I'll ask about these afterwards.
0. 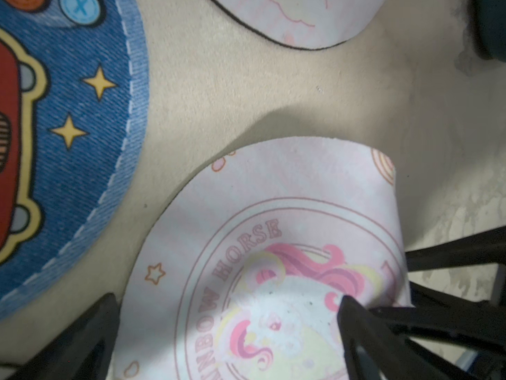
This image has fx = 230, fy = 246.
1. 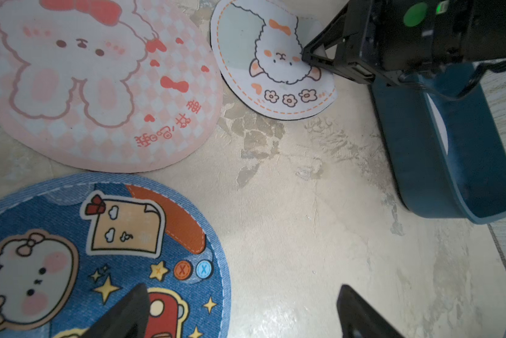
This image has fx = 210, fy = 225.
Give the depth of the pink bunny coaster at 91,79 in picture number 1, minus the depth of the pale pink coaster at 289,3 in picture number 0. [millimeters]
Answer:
37 millimetres
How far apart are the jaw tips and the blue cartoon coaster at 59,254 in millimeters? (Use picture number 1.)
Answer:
around 124 millimetres
